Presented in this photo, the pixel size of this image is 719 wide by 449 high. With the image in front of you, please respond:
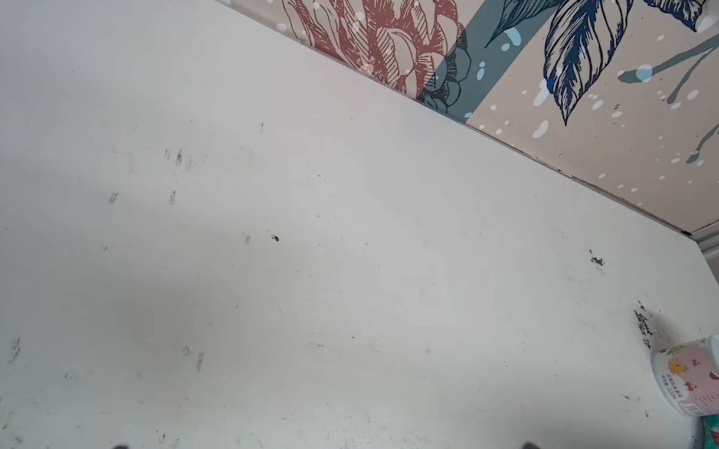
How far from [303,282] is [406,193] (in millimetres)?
170

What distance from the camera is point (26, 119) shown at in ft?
0.851

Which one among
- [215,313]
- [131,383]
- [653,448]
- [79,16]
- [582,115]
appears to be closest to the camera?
[131,383]

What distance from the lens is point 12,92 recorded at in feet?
0.865

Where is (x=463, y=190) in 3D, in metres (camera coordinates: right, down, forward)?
(0.120, -0.037, 0.490)

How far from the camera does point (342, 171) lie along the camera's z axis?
40.0 cm

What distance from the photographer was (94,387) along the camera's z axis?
207mm

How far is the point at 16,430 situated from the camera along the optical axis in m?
0.182

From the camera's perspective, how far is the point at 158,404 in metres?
0.220

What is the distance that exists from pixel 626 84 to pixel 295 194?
0.504 m

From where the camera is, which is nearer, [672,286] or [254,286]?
[254,286]

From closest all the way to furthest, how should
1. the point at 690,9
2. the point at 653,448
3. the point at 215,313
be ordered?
the point at 215,313 < the point at 653,448 < the point at 690,9

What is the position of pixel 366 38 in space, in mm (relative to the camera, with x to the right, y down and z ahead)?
(6, -220, 514)

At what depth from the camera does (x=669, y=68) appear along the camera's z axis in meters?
0.572

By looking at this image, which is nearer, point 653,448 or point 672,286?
point 653,448

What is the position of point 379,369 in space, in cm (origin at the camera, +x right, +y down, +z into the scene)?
(1.4, 10.6, 30.9)

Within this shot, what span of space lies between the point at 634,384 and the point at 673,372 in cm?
5.4

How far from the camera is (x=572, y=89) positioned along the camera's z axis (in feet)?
1.929

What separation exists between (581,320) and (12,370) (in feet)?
1.722

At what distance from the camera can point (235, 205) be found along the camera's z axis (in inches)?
12.40

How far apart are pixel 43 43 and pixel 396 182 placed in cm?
33.4

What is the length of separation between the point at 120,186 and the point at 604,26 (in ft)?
1.863
